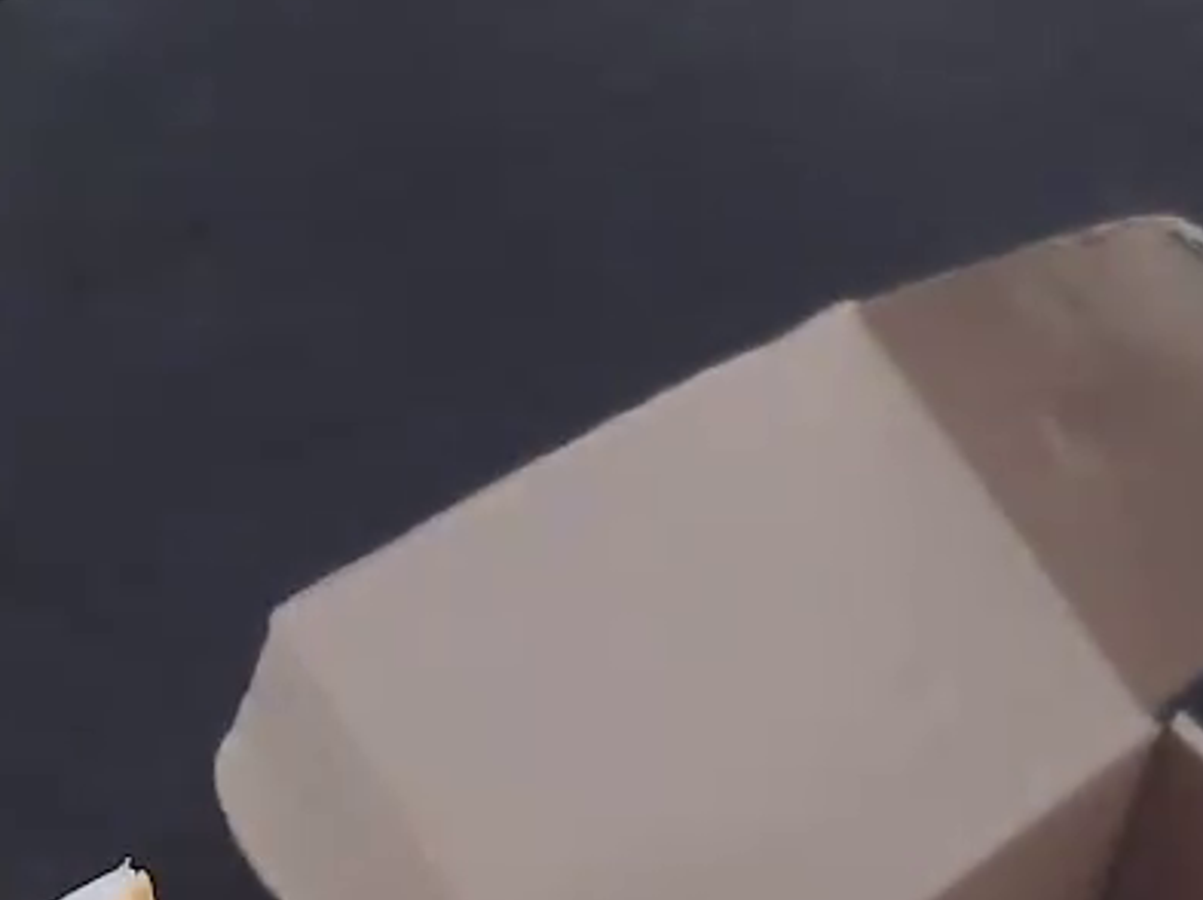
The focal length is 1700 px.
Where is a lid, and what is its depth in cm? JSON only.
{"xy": [610, 757], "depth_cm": 35.2}
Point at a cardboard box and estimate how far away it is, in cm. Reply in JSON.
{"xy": [727, 797], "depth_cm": 35.7}
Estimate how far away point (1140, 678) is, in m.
0.392
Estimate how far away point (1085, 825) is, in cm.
40.8
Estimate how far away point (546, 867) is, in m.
0.340
